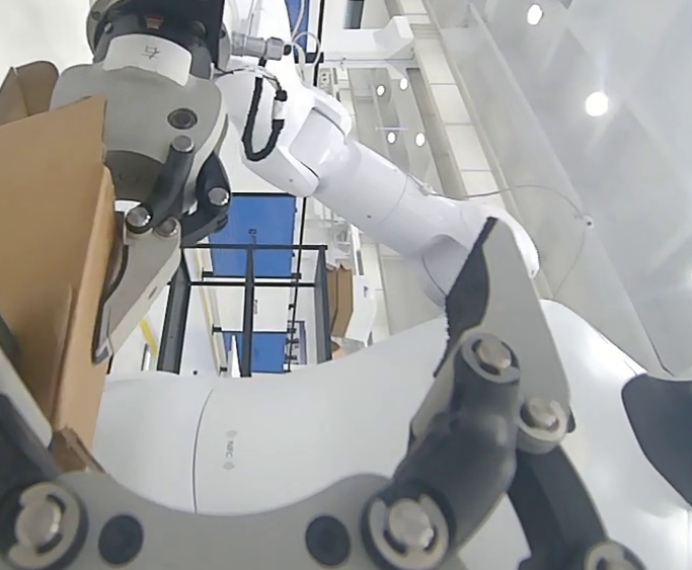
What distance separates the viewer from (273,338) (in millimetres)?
4397

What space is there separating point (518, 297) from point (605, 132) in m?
5.123

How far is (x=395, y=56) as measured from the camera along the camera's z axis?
6100 millimetres

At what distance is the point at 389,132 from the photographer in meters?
6.157

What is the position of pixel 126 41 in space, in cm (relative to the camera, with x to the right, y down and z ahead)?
(-9.1, -10.3, 18.0)

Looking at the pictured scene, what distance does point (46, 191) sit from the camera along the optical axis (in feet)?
0.460

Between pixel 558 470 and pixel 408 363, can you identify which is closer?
pixel 558 470

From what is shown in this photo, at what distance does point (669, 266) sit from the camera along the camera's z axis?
4261 mm

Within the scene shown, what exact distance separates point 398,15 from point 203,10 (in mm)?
6852

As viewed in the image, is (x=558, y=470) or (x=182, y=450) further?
(x=182, y=450)

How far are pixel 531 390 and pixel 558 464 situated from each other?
12 mm

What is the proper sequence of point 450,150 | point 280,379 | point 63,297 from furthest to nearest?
point 450,150 > point 280,379 > point 63,297

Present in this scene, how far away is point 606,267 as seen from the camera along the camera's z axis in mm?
4725

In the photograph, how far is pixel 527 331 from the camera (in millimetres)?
102

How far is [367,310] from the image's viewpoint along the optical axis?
2.279 m

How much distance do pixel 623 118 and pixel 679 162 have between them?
0.603 metres

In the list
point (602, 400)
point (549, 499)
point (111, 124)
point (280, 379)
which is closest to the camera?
point (549, 499)

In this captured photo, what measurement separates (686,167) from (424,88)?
298.3 centimetres

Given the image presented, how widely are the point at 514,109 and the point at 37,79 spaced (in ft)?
18.829

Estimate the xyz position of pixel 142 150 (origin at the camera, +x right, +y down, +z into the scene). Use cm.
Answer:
(-7.5, -4.9, 16.8)

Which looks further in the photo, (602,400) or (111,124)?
(602,400)

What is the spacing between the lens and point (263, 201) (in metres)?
4.104

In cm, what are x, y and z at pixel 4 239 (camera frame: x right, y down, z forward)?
(-10.5, -1.2, 13.2)
